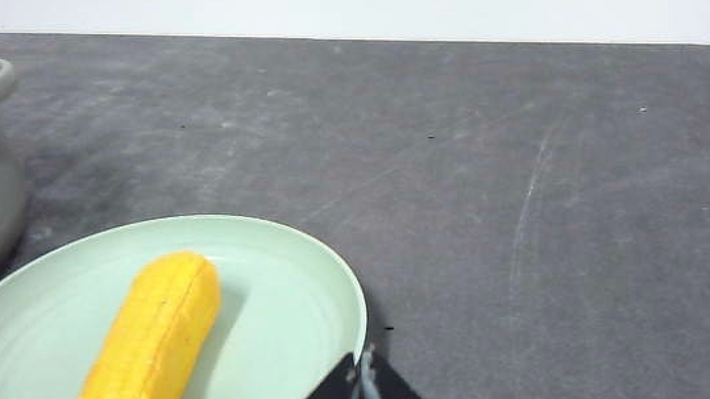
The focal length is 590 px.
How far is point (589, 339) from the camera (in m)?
0.31
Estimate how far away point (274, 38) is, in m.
0.77
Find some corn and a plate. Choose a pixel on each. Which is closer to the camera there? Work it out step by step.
Corn: at (148, 360), depth: about 24.9 cm
Plate: at (287, 295), depth: about 33.1 cm
Depths: 24.9 < 33.1
Closer: corn
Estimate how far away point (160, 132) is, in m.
0.54
